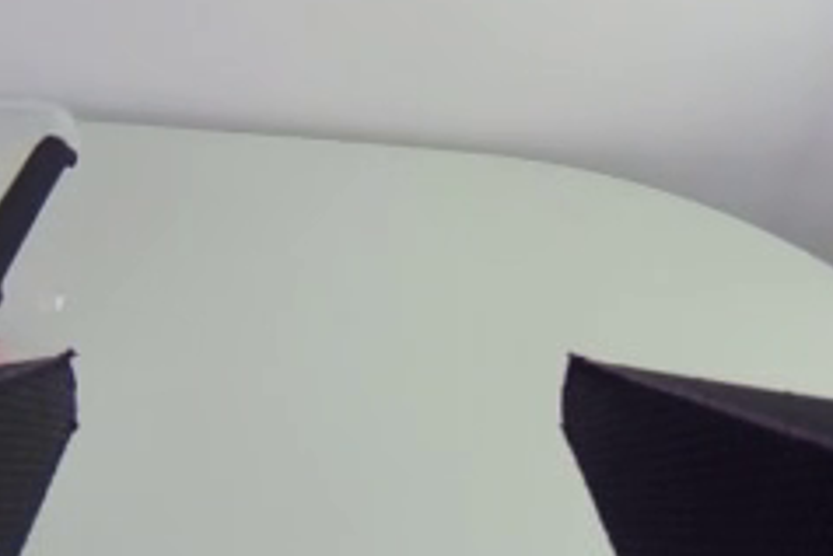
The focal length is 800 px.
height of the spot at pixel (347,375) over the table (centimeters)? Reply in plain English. Its height is 0.0 cm.
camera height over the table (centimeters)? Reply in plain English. The camera is at 40.1 cm.
